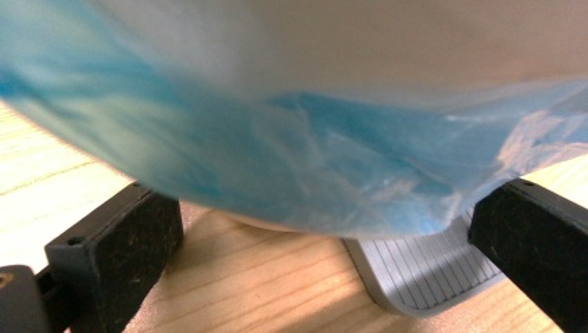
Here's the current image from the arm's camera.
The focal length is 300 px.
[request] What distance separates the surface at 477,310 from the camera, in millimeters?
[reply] Estimated at 96 millimeters.
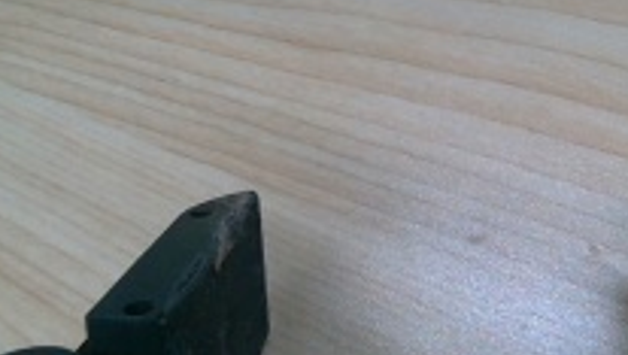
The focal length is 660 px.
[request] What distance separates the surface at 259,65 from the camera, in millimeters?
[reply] Estimated at 138 millimeters.
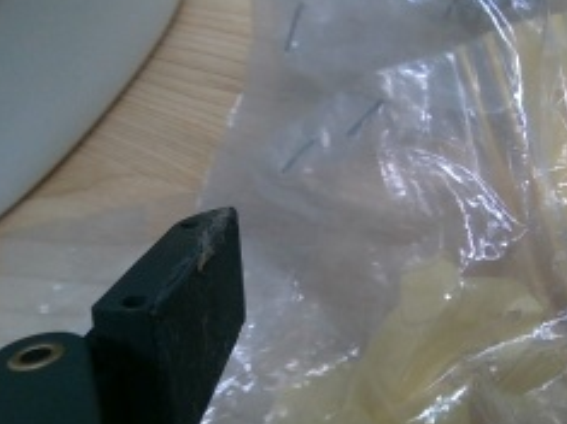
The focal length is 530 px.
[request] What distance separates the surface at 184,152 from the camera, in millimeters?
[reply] Estimated at 170 millimeters.
